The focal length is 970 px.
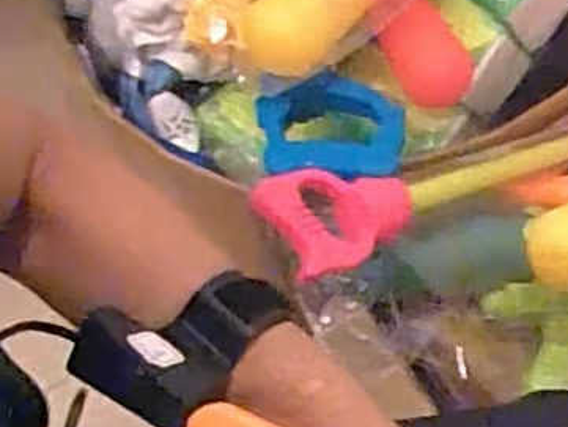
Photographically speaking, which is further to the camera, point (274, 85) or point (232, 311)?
point (274, 85)

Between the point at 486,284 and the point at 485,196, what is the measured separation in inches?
3.16

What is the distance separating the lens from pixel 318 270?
29.24 inches

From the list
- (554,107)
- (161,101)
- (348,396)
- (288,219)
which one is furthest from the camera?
(161,101)

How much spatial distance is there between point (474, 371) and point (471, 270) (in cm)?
10.5

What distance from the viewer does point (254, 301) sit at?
439mm

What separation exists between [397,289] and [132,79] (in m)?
0.423

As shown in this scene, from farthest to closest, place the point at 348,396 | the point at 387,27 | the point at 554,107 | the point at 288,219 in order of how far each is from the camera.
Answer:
the point at 554,107
the point at 387,27
the point at 288,219
the point at 348,396

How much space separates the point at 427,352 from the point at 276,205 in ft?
0.738

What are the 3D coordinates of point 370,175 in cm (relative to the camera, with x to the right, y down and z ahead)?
(7.1, -3.1, 78.7)

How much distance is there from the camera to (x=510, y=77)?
92.9 cm

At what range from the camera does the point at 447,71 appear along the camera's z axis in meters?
0.840

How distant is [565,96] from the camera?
91.0 cm

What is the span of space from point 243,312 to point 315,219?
0.306 metres

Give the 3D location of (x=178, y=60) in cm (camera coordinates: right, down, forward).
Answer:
(-10.6, -15.5, 99.6)

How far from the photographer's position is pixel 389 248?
2.596 ft

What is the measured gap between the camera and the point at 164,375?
0.397 meters

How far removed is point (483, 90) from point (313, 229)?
291mm

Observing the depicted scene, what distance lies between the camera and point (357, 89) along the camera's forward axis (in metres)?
0.838

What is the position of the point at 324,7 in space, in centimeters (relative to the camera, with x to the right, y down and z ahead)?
(3.5, -17.5, 82.1)

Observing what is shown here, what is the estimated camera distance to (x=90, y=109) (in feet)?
3.009

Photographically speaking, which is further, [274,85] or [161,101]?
[161,101]

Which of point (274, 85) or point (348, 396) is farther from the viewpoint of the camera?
point (274, 85)
